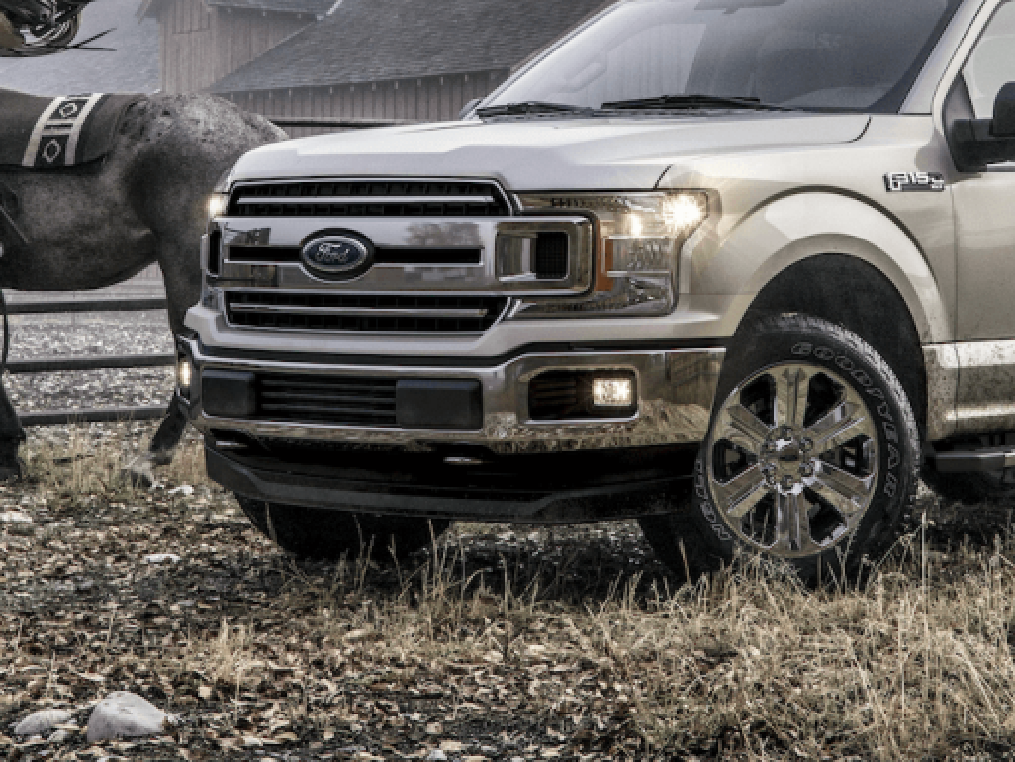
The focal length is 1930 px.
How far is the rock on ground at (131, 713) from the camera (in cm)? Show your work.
Edges: (86, 726), (166, 716)
True size ≈ 19.7 cm
Size in pixels = √((166 − 86)² + (726 − 716)²) = 81 px
Depth = focal length × true size ÷ size in pixels = 1930 × 19.7 ÷ 81 = 469.4 cm
